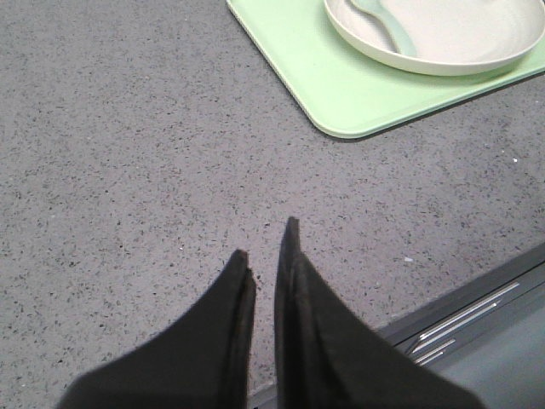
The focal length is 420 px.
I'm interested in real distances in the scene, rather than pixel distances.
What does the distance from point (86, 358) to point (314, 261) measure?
0.153 meters

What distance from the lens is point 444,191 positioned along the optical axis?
32.3cm

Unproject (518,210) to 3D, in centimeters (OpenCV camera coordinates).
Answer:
(18.1, 1.8, 31.2)

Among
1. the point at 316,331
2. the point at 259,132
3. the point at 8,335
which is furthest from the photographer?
the point at 259,132

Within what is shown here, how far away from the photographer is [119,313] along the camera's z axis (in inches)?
10.47

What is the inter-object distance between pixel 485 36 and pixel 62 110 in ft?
1.383

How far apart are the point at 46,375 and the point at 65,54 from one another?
310 millimetres

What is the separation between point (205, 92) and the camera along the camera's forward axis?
39.1cm

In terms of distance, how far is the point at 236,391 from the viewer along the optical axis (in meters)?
0.083

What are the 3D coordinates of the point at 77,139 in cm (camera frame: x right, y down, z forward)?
(-16.5, -3.9, 35.5)

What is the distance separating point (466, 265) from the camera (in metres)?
0.286

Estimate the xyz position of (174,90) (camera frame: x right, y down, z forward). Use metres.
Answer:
(-0.093, -0.089, 0.392)

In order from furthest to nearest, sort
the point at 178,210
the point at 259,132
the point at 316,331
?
the point at 259,132 > the point at 178,210 > the point at 316,331

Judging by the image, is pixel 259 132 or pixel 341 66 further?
pixel 341 66

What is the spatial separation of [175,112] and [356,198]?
0.582 ft

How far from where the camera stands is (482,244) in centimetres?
29.5

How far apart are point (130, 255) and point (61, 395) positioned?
0.091 m

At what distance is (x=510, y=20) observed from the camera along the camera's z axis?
1.463ft

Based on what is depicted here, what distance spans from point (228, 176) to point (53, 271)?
13.8 cm

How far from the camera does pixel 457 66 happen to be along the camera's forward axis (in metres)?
0.364

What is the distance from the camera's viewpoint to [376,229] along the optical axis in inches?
11.90

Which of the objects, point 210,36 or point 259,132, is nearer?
point 259,132

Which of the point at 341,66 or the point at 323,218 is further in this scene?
the point at 341,66
